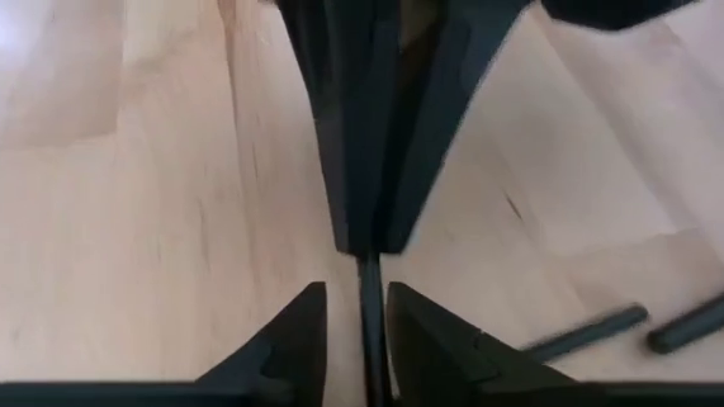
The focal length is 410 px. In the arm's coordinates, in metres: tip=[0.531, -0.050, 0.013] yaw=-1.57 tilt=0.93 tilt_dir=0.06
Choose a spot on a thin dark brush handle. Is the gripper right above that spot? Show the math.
Thin dark brush handle: pixel (365, 332)
Going straight down, the gripper lands at: (359, 303)
Error right in the picture ≈ 0.002 m
Error up in the picture ≈ -0.006 m
Picture right, in the arm's axes = (cos(yaw), sin(yaw)) = (cos(-1.57), sin(-1.57)) = (0.001, -1.000)
Picture up, in the arm's axes = (-sin(yaw), cos(yaw)) = (1.000, 0.001)
Move = error right × picture right + error up × picture up = 0.002 × (0.001, -1.000) + (-0.006) × (1.000, 0.001) = (-0.006, -0.002) m
New position = tip + move = (0.531, -0.050) + (-0.006, -0.002) = (0.525, -0.052) m
Length of the move = √((-0.006)² + (-0.002)²) = 0.006 m
Lined up (within 0.02 m)? 0.006 < 0.02, so yes
